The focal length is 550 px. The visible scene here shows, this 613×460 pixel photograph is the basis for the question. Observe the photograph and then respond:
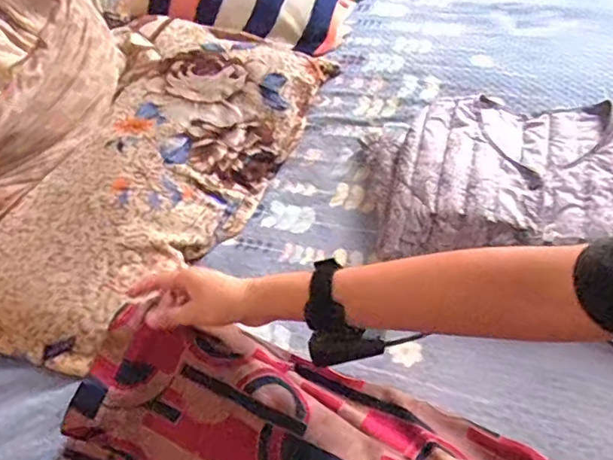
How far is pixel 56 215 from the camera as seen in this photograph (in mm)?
753

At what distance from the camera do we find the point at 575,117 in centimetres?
78.3

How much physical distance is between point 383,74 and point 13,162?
62.0cm

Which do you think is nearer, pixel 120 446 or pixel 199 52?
pixel 120 446

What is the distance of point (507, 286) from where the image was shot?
385 mm

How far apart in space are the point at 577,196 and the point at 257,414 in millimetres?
482

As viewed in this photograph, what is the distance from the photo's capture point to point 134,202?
2.475 feet

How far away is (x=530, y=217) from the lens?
68.5 centimetres

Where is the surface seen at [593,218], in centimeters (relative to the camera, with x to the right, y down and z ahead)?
(35.7, -1.5, 66.0)

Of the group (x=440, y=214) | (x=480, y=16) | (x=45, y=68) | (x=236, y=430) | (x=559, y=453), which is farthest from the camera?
(x=480, y=16)

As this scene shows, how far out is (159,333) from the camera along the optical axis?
0.540 metres

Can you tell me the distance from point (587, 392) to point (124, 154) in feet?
2.240

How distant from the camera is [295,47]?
1044 mm

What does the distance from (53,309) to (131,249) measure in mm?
113

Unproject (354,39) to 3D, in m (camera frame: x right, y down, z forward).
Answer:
(0.097, -0.383, 1.069)

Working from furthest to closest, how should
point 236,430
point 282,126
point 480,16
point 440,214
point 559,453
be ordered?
point 480,16
point 282,126
point 440,214
point 559,453
point 236,430

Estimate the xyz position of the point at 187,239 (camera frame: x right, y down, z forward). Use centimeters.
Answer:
(-16.4, 1.2, 76.6)

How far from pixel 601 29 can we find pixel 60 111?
3.158 feet

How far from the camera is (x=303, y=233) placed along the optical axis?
0.810m

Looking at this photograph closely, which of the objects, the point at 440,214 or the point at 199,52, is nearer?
the point at 440,214

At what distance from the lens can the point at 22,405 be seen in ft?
2.162

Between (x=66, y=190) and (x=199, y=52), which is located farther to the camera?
(x=199, y=52)

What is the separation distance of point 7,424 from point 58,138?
15.72 inches
